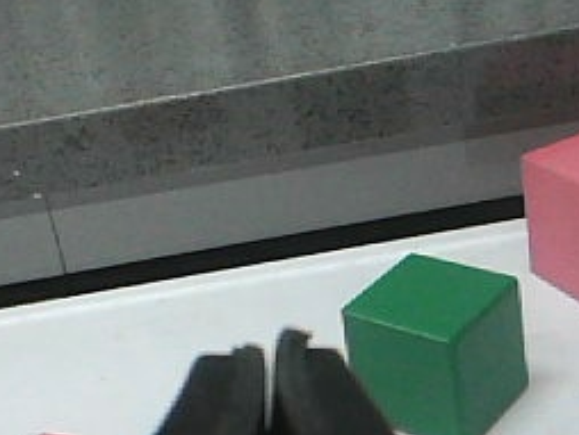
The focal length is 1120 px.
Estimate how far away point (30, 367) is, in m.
0.512
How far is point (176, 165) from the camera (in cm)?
54.3
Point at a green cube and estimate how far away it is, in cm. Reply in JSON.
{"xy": [434, 331], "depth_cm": 39.3}
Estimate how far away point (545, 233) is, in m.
0.487
